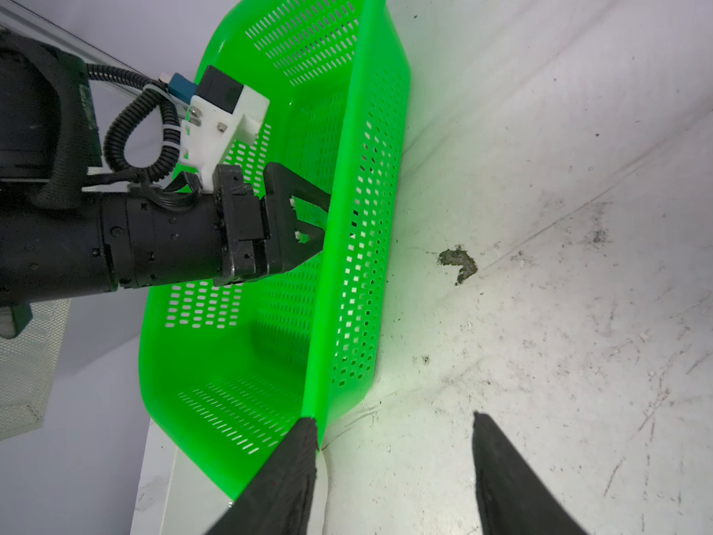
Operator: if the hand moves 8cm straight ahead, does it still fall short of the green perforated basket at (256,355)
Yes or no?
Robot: Yes
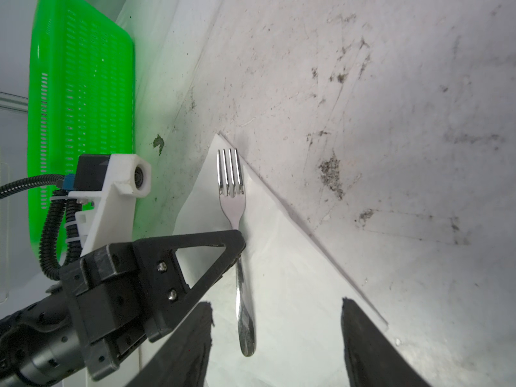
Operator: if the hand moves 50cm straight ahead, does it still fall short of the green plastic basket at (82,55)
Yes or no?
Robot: No
